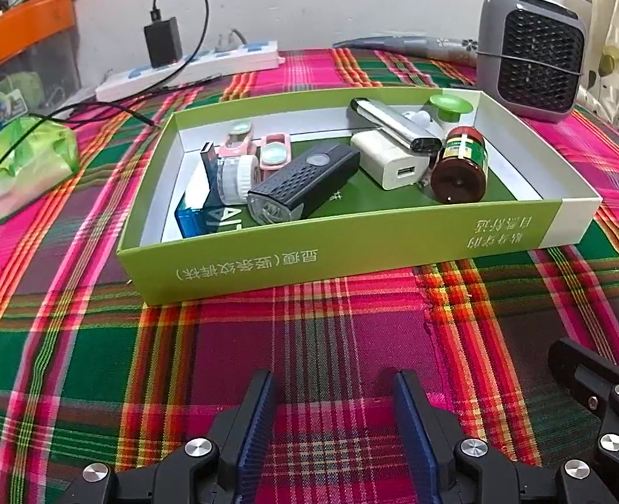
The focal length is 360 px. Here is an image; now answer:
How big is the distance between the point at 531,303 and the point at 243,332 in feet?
0.428

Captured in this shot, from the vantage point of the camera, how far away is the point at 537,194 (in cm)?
19.9

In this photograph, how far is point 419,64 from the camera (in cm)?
42.2

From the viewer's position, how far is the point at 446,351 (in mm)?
128

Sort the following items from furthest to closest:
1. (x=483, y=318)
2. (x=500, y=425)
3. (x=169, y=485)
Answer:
(x=483, y=318), (x=500, y=425), (x=169, y=485)

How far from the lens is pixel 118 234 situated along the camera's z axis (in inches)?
7.56

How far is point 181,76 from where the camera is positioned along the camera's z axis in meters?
0.396

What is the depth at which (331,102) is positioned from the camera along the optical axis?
241 millimetres

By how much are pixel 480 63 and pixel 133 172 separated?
320mm

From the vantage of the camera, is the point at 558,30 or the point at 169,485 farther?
the point at 558,30

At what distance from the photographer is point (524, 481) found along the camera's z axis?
0.058 metres

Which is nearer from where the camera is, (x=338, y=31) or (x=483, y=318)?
(x=483, y=318)

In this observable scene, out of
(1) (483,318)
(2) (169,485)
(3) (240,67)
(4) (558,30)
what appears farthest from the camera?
(3) (240,67)

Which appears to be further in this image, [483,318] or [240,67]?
[240,67]

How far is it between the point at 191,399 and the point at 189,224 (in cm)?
8.3

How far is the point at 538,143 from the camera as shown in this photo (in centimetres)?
19.1

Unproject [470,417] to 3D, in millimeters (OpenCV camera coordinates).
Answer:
(58, 59, 108)

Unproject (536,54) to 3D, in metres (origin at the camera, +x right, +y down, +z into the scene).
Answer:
(0.205, -0.193, 0.244)

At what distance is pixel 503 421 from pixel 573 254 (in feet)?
0.377

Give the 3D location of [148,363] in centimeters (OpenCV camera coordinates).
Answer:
(-6.8, 4.4, 13.2)

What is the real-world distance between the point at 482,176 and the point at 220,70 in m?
0.360

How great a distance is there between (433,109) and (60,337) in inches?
10.66

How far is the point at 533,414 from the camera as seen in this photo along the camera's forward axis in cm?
10.5
